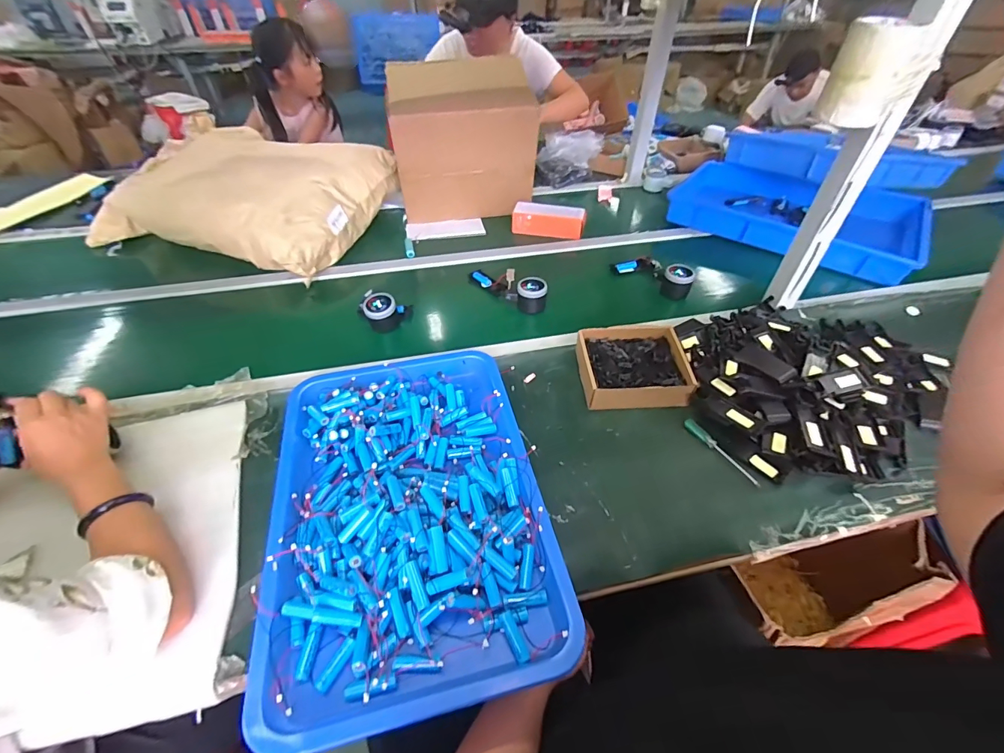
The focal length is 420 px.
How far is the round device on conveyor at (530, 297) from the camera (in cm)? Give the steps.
Edges: (531, 276), (531, 314)
Actual span ≈ 7.6 cm
Span in pixels = 314 - 276 = 38 px
Distance from the camera = focal length · actual span / span in pixels = 420 · 7.6 / 38 = 84.0 cm
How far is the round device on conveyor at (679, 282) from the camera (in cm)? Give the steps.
Edges: (677, 263), (677, 300)
Actual span ≈ 7.8 cm
Span in pixels = 300 - 263 = 37 px
Distance from the camera = focal length · actual span / span in pixels = 420 · 7.8 / 37 = 88.5 cm
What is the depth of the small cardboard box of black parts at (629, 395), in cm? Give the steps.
Edges: (578, 369), (692, 370)
Actual span ≈ 18.9 cm
Span in pixels = √((692 - 578)² + (370 - 369)²) = 114 px
Distance from the camera = focal length · actual span / span in pixels = 420 · 18.9 / 114 = 69.6 cm
